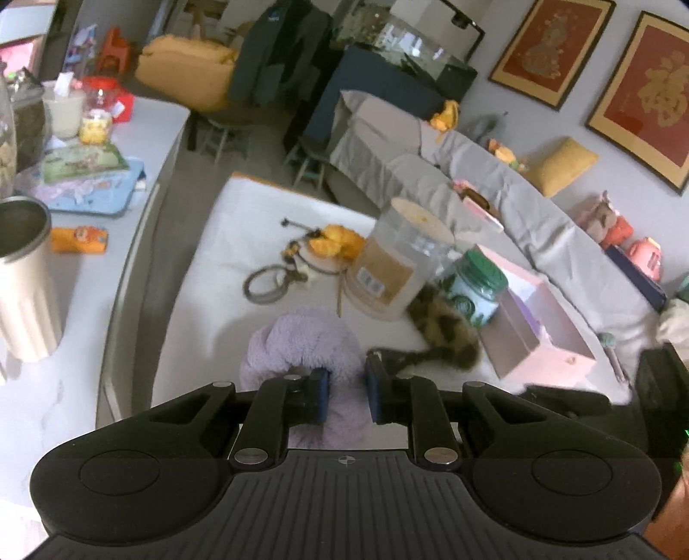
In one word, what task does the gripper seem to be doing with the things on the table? Tidying
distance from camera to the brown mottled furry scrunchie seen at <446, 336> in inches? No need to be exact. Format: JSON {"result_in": 12}
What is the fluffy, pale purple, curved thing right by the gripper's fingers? A fluffy fabric band
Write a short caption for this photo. Gripper over a cluttered living-room table
